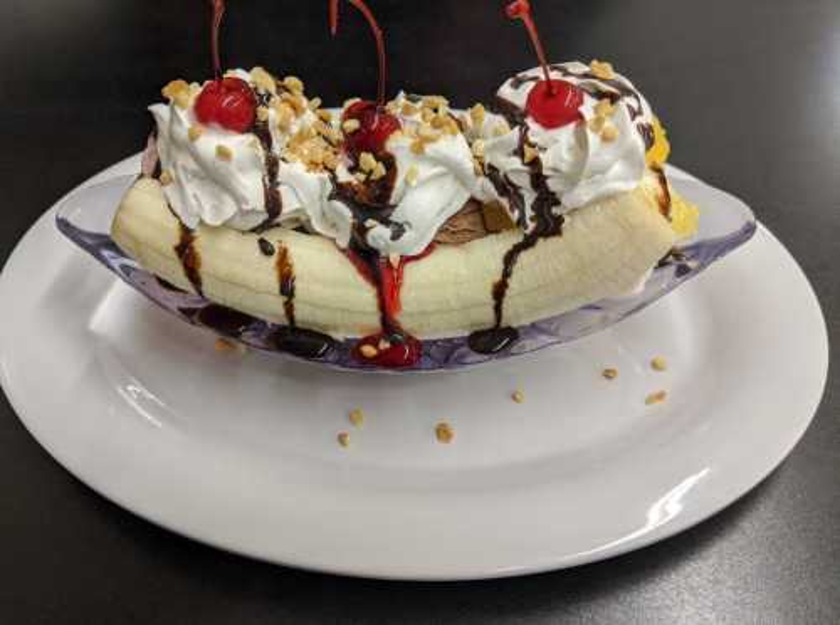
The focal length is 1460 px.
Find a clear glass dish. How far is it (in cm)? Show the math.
Pixel: (449, 350)
Opposite edges: (61, 229), (741, 244)
Size in pixels = √((741 − 61)² + (244 − 229)²) = 680 px
True size ≈ 22.4 cm
Distance from the camera = focal length × true size / size in pixels = 1460 × 22.4 / 680 = 48.1 cm
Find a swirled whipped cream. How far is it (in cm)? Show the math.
Pixel: (565, 147)
Opposite edges: (484, 168), (652, 115)
Size in pixels = √((652 − 484)² + (168 − 115)²) = 176 px
True size ≈ 5.4 cm
Distance from the camera = focal length × true size / size in pixels = 1460 × 5.4 / 176 = 44.8 cm
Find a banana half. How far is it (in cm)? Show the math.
Pixel: (425, 288)
Opposite edges: (133, 257), (687, 227)
Size in pixels = √((687 − 133)² + (257 − 227)²) = 555 px
True size ≈ 17.4 cm
Distance from the camera = focal length × true size / size in pixels = 1460 × 17.4 / 555 = 45.8 cm
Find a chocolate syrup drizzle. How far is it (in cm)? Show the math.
Pixel: (530, 241)
Opposite edges: (491, 353), (526, 126)
Size in pixels = √((526 − 491)² + (353 − 126)²) = 230 px
True size ≈ 7.2 cm
Distance from the camera = focal length × true size / size in pixels = 1460 × 7.2 / 230 = 45.7 cm
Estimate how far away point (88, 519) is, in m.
0.437
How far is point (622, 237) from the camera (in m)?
0.453
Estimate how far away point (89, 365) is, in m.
0.468
